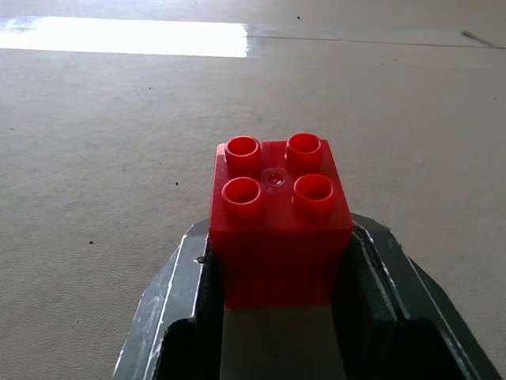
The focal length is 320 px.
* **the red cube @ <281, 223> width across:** 31 millimetres.
